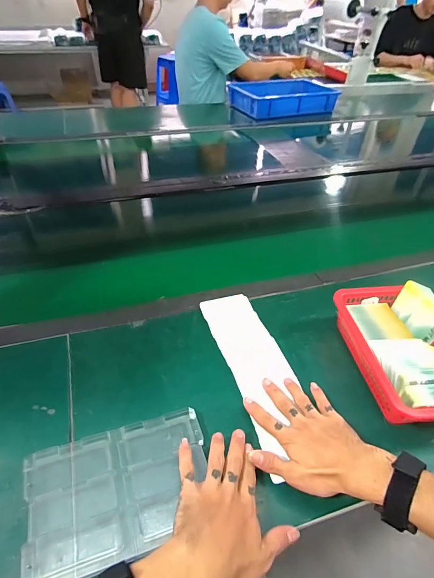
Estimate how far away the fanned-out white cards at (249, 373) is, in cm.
48.8
